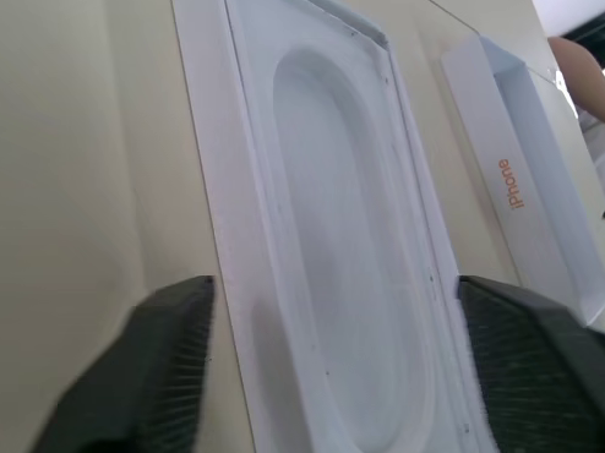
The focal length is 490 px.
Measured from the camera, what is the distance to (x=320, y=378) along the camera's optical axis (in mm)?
109

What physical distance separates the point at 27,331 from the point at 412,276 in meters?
0.12

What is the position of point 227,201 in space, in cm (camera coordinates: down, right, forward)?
(-0.6, -1.9, 12.3)

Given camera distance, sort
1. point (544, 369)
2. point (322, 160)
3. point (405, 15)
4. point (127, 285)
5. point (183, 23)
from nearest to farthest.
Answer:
point (544, 369), point (127, 285), point (183, 23), point (322, 160), point (405, 15)

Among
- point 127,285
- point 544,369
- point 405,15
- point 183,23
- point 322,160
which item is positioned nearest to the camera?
point 544,369

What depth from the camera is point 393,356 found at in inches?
6.39

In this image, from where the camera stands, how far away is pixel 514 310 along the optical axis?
0.257 feet

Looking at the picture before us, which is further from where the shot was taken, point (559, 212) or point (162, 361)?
point (559, 212)

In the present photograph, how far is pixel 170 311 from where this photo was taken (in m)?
0.08

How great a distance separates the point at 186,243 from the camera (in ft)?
0.39

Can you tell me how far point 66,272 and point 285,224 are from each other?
5.5 cm

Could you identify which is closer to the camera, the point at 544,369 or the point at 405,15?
the point at 544,369

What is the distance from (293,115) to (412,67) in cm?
12.9

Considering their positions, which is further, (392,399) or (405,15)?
(405,15)

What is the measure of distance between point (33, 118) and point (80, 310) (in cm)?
4.2

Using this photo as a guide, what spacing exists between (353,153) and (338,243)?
0.128 ft

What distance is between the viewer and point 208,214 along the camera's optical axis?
127mm

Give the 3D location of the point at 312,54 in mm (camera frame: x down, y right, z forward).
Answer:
(-61, 4, 176)

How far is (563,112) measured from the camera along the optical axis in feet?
2.04

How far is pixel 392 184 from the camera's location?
0.18 m

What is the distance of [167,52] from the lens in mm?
135

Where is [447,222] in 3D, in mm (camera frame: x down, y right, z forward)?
(-2, 72, 242)
